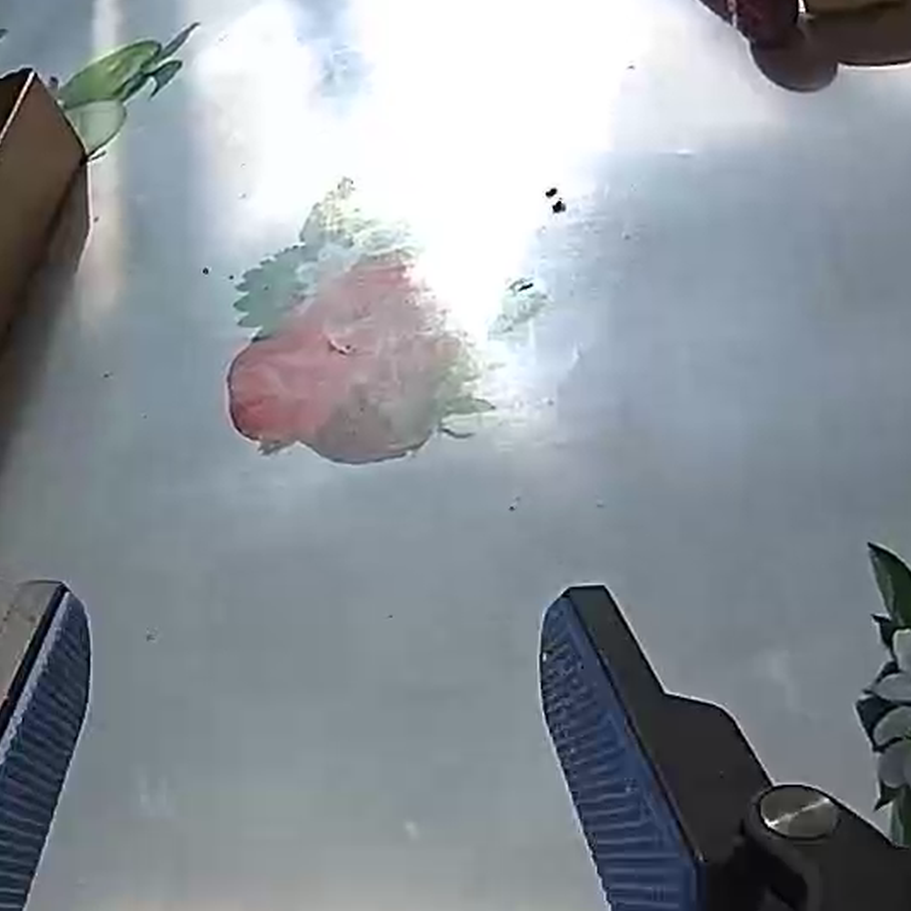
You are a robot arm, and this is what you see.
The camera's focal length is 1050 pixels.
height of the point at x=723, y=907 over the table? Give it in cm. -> 7.4
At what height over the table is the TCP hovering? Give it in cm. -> 5.2
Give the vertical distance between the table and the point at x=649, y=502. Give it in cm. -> 0.0
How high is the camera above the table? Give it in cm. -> 16.0
